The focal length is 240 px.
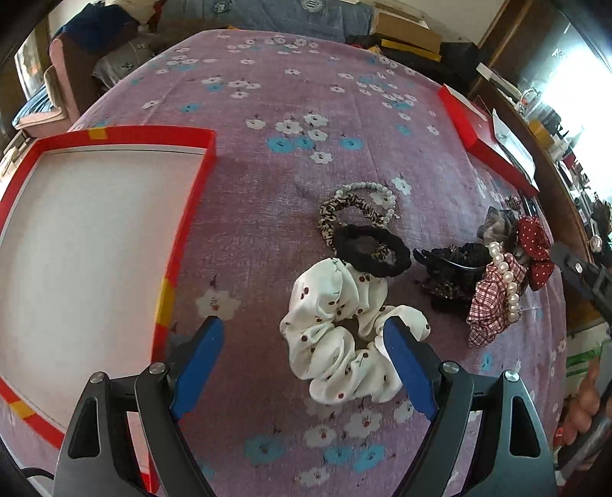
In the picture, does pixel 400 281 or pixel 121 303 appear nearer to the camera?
pixel 121 303

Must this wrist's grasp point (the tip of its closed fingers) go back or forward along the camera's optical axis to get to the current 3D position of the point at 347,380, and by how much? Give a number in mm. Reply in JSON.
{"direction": "back", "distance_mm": 19}

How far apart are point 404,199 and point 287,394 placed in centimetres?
19.7

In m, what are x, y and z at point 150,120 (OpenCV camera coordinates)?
(-0.175, -0.153, 0.191)

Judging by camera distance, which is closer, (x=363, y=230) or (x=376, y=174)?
(x=363, y=230)

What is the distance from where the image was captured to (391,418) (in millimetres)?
133

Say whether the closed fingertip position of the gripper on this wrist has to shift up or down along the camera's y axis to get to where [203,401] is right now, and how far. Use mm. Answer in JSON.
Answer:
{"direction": "down", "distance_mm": 56}

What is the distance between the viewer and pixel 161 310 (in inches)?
4.29

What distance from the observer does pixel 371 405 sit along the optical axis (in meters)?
0.135

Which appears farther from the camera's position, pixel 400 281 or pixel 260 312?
pixel 400 281

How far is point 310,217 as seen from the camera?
182 mm

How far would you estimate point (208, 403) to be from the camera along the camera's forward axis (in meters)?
0.116

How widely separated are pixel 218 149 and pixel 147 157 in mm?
69

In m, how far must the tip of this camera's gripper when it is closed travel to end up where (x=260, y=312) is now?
0.032

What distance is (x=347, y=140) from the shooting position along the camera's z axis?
0.752ft

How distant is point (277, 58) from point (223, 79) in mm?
127

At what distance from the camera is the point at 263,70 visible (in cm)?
26.7

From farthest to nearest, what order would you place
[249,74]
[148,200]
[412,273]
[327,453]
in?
[249,74] > [412,273] > [148,200] > [327,453]

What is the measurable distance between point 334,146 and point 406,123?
155 mm

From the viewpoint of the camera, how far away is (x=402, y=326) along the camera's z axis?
97mm

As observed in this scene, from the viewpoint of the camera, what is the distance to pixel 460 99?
345mm

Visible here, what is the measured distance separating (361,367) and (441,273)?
0.300 feet

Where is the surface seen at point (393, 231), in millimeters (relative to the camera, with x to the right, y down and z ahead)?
(77, -21, 194)

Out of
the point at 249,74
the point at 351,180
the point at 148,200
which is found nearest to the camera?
the point at 148,200

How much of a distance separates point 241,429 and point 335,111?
0.327 meters

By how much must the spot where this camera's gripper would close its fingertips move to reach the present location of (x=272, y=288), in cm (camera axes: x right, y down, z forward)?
(-2.1, -1.3, 2.4)

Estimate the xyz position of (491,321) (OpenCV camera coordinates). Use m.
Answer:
(0.144, 0.051, 0.133)
